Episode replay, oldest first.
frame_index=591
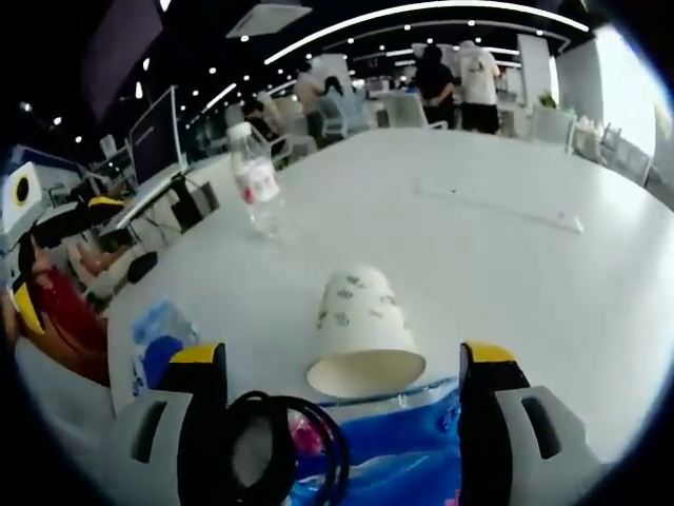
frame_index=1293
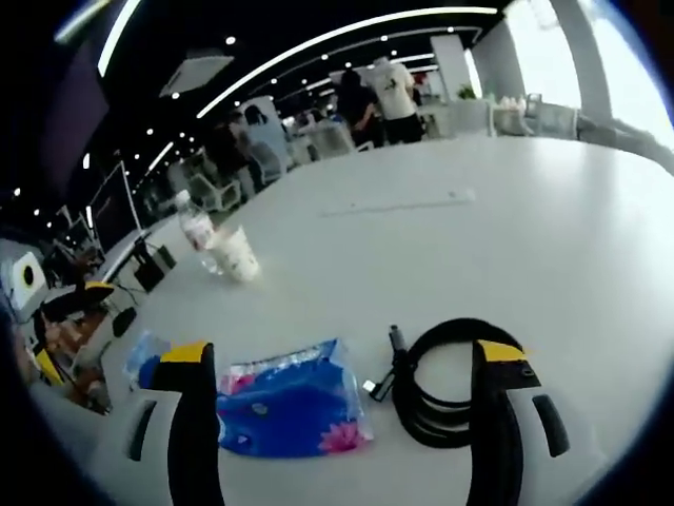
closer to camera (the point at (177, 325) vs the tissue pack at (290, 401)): the tissue pack at (290, 401)
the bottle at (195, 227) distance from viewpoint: 33.0cm
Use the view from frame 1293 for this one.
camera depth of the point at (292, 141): 294.0cm
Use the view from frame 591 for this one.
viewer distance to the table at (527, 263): 18.1cm
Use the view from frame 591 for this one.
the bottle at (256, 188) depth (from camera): 27.5cm
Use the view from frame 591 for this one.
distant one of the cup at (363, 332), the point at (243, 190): the point at (243, 190)
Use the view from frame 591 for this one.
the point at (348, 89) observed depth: 228.1cm
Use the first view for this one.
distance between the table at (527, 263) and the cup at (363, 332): 20.7cm
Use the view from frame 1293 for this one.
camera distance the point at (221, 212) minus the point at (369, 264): 211.8cm
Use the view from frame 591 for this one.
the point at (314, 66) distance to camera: 250.5cm
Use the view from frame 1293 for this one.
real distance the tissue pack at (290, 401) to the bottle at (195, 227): 32.8cm
